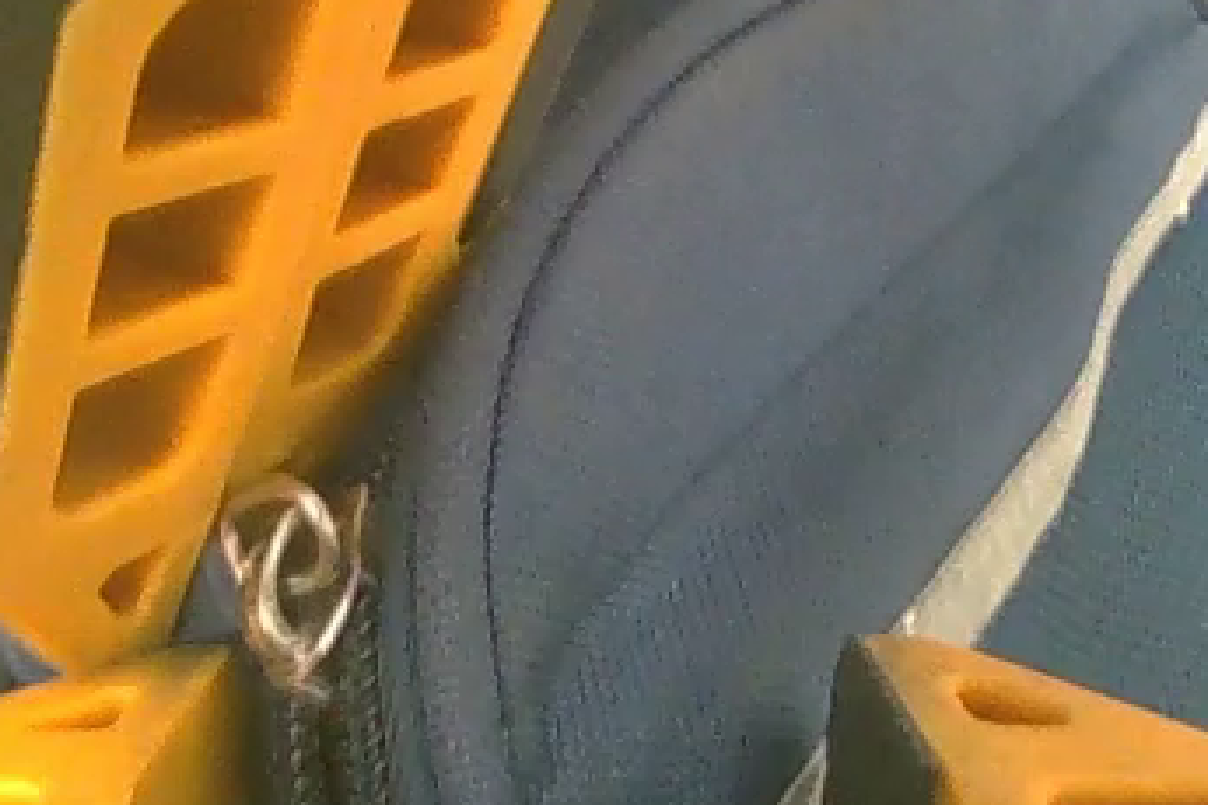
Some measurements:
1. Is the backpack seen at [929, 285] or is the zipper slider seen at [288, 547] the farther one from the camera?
The backpack, by depth.
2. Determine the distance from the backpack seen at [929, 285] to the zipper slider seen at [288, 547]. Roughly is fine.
They're about 7 centimeters apart.
